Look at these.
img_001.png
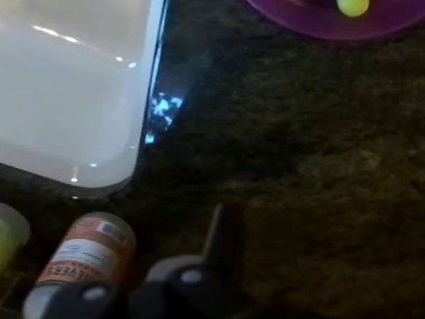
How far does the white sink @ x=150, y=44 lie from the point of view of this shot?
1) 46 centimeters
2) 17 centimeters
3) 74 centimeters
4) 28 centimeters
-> 1
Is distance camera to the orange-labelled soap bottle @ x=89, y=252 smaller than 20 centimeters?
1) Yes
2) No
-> 2
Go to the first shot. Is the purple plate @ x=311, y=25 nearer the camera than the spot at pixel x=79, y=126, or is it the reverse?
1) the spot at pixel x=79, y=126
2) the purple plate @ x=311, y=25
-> 2
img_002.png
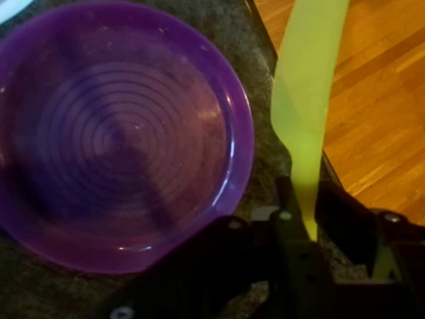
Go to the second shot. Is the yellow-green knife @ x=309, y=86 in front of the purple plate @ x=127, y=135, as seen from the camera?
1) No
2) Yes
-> 2
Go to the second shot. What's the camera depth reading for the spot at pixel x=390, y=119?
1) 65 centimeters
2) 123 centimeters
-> 2
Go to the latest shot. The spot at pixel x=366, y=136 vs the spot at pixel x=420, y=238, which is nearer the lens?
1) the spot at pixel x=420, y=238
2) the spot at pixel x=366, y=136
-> 1
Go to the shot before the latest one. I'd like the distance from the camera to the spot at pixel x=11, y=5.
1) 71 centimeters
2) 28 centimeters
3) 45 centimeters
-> 1
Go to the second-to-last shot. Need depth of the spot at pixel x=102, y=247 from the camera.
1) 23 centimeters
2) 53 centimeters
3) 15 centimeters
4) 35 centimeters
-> 2
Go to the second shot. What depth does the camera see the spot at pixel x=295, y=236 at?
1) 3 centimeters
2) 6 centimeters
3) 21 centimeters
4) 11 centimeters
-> 4
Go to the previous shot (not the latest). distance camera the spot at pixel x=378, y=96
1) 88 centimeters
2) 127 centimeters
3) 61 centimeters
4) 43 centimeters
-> 4
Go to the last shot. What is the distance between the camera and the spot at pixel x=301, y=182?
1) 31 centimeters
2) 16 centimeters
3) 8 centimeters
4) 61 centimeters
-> 2
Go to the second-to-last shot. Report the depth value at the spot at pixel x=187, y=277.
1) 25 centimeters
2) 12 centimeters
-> 2
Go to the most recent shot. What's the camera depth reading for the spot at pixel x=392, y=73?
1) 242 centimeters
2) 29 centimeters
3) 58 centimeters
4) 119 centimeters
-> 4
